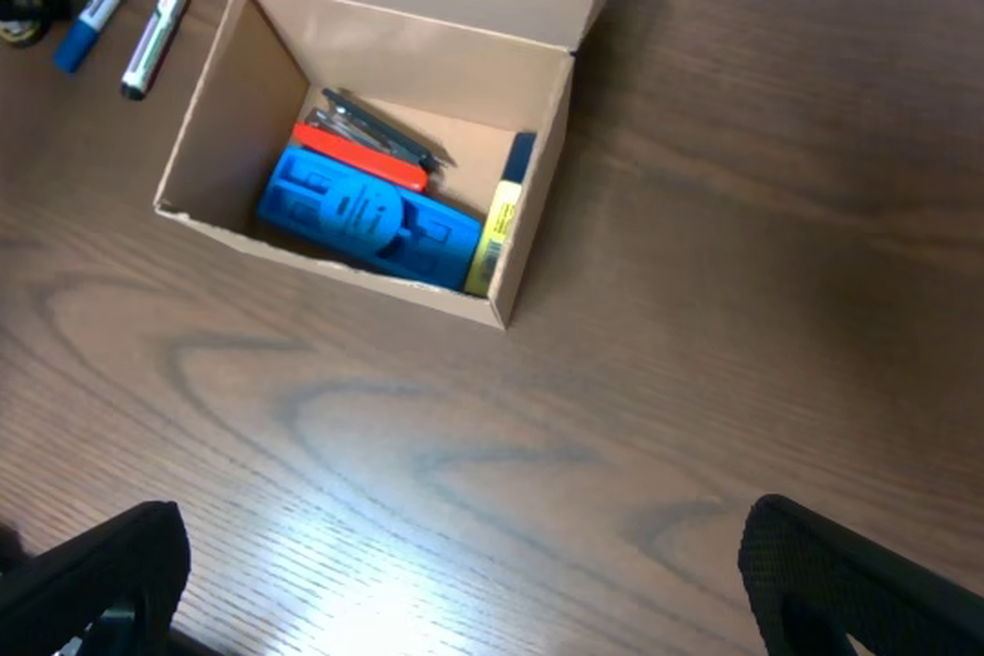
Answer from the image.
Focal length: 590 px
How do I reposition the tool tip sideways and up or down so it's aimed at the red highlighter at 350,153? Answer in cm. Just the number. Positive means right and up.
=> [-7.1, 1.3]
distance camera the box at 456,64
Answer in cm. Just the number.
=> 33.8
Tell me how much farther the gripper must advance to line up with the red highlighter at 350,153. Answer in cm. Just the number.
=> 32.2
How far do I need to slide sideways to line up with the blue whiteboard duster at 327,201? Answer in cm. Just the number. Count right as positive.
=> -8.5
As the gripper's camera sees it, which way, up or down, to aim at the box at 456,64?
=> up
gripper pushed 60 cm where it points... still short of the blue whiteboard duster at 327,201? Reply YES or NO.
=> NO.
